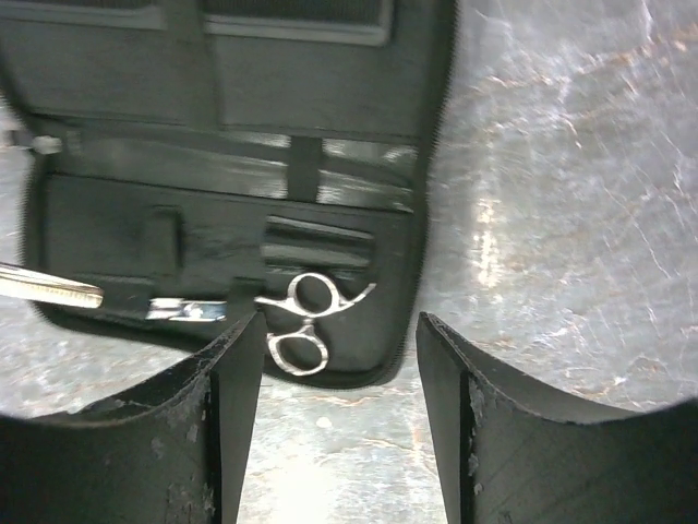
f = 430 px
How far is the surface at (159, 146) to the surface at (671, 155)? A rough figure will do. ~24 cm
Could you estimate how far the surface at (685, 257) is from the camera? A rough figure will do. It's 19 cm away.
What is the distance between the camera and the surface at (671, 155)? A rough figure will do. About 18 cm.
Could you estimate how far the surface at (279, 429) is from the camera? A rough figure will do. 25 cm from the camera.
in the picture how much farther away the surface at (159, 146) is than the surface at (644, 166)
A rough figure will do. Roughly 3 cm farther from the camera.
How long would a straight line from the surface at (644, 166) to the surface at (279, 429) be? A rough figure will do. Best guess: 23 cm.
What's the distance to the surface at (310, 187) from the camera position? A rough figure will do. The depth is 21 cm.
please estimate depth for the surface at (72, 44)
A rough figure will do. The depth is 20 cm.
